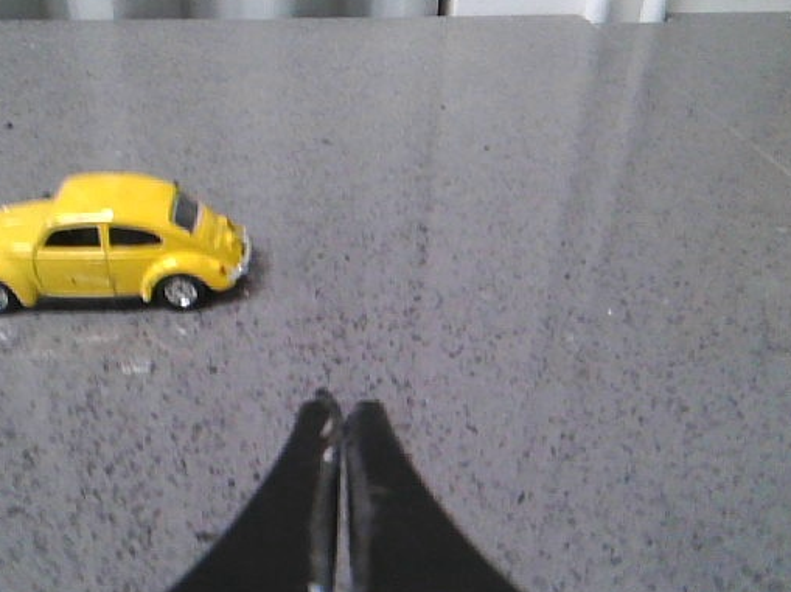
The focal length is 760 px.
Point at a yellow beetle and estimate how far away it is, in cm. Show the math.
Pixel: (117, 232)
Endpoints: (100, 173), (103, 295)
Apparent size = sqrt((103 - 100)**2 + (295 - 173)**2) = 122 px
Real size ~ 4.8 cm
Distance from the camera = focal length * real size / apparent size = 760 * 4.8 / 122 = 29.9 cm
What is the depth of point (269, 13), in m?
0.628
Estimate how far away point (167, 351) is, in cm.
27.4
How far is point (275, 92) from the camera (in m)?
0.486
